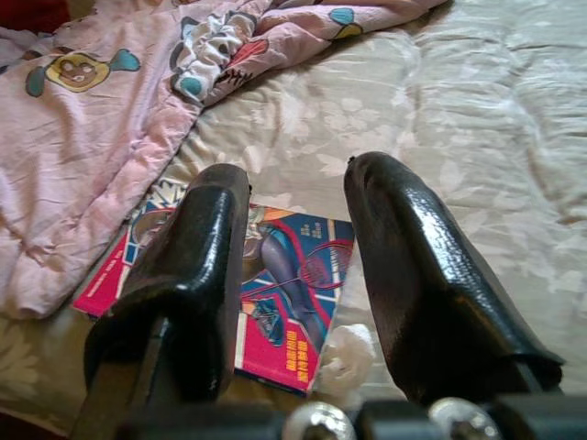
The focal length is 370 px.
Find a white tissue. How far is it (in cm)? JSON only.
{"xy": [349, 350], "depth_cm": 25.5}
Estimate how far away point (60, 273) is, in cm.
31.0
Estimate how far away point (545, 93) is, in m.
0.46
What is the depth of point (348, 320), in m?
0.28
